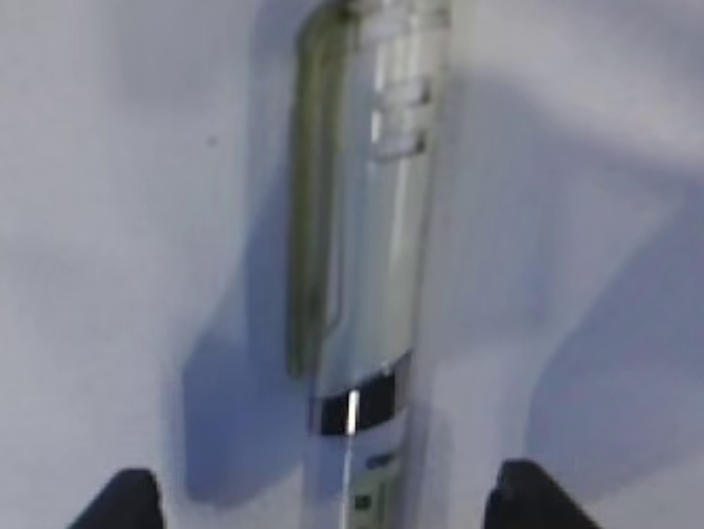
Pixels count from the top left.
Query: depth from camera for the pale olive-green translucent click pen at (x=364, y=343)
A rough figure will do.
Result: 4 in
